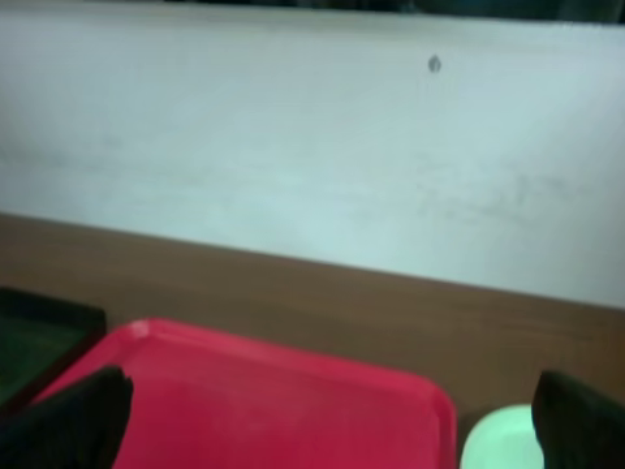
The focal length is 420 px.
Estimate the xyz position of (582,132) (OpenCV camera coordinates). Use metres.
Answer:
(0.363, -0.137, 0.548)

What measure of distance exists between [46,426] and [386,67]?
591mm

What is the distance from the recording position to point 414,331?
569 mm

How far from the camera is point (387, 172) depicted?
2.103 feet

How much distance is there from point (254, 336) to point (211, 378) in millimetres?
86

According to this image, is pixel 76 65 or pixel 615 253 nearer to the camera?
pixel 615 253

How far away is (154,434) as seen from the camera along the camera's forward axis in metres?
0.41

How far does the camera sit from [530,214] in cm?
61.0

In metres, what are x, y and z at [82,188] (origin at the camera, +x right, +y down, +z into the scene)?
(-0.430, -0.087, 0.805)

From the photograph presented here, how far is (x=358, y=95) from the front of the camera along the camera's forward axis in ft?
1.98

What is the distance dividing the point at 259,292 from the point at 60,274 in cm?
31.5

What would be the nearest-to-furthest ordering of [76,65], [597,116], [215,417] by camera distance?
[215,417], [597,116], [76,65]

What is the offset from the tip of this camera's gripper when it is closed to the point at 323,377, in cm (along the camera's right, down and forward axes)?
(1.0, 12.9, 39.1)

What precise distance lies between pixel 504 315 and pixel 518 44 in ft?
1.22

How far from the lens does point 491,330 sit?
1.893ft

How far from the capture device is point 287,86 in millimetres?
626

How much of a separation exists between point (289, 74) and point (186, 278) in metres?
0.35

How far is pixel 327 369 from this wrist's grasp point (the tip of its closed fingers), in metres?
0.41

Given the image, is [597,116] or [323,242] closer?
[597,116]

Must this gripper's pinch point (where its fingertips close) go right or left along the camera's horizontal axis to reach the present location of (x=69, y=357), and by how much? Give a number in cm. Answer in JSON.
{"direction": "left", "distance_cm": 26.8}

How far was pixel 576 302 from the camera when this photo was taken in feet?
2.12

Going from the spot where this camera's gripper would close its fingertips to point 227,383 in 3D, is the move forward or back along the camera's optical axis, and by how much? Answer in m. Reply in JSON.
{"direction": "forward", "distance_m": 0.380}

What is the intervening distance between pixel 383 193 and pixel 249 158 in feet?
0.73

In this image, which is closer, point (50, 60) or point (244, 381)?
point (244, 381)

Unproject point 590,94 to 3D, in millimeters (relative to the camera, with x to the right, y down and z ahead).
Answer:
(360, -181, 528)

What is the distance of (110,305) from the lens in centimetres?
60.0

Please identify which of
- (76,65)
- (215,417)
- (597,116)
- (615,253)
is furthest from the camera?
(76,65)
